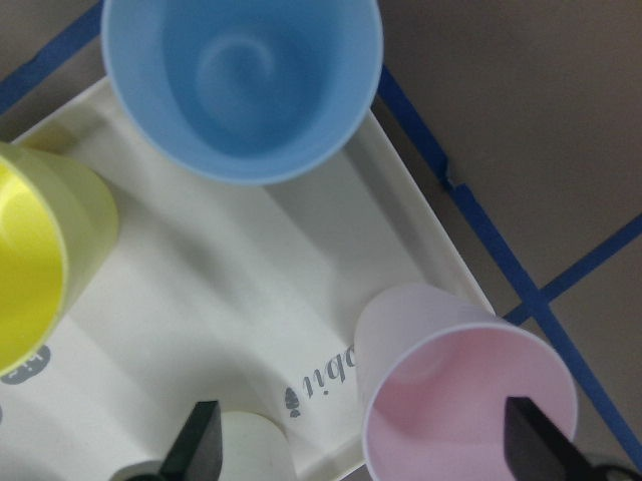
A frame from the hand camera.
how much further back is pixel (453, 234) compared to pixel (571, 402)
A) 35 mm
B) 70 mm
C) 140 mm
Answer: B
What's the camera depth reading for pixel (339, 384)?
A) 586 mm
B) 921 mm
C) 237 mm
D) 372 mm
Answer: C
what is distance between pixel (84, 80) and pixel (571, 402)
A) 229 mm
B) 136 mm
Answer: A
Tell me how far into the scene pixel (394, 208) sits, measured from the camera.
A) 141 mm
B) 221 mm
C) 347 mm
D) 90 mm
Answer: B
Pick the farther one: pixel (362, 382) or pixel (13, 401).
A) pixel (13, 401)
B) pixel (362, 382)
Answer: A
